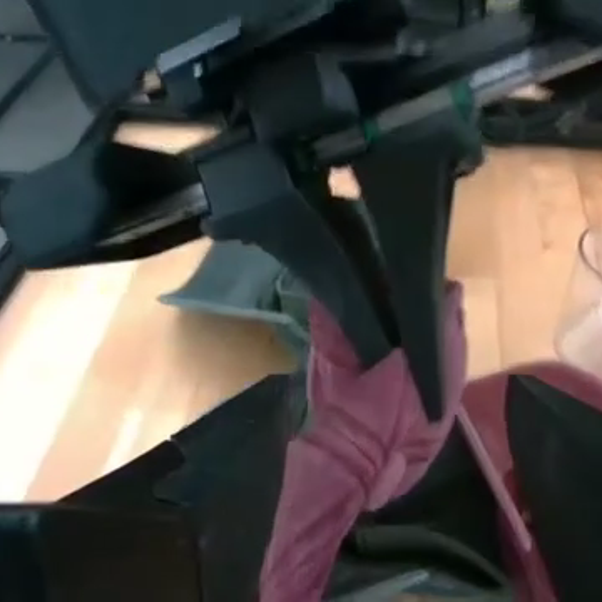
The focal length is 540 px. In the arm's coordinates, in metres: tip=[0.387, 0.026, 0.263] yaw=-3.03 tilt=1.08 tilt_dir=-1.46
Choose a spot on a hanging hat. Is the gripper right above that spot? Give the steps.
Hanging hat: at (373, 425)
Spot straight below the gripper: (390, 505)
Error right in the image ≈ -0.004 m
Error up in the image ≈ 0.017 m
Image right, in the arm's axes = (cos(yaw), sin(yaw)) = (cos(-3.03), sin(-3.03)) = (-0.994, -0.111)
Image up, in the arm's axes = (-sin(yaw), cos(yaw)) = (0.111, -0.994)
Move = error right × image right + error up × image up = -0.004 × (-0.994, -0.111) + 0.017 × (0.111, -0.994) = (0.006, -0.016) m
Target = tip + move = (0.387, 0.026) + (0.006, -0.016) = (0.393, 0.010) m
Distance to move = √(0.006² + (-0.016)²) = 0.017 m
Lined up (within 0.02 m)? 0.017 < 0.02, so yes
